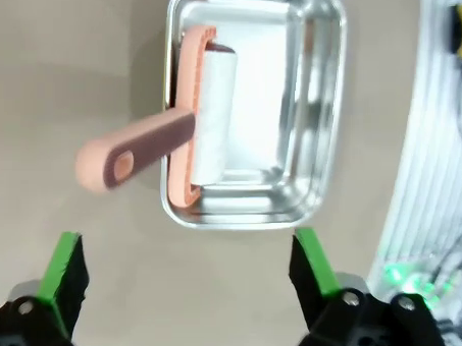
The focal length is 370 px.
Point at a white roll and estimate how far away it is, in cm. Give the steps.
Pixel: (220, 59)
Opposite edges: (206, 184), (221, 46)
Span in the image = sqrt((221 - 206)**2 + (184 - 46)**2) = 139 px
Real span ~ 10.2 cm
Distance = focal length * real span / span in the image = 370 * 10.2 / 139 = 27.2 cm
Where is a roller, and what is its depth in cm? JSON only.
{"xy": [191, 131], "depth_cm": 24.5}
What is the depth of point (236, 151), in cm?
32.1
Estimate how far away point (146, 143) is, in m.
0.178
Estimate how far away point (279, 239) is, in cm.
35.0
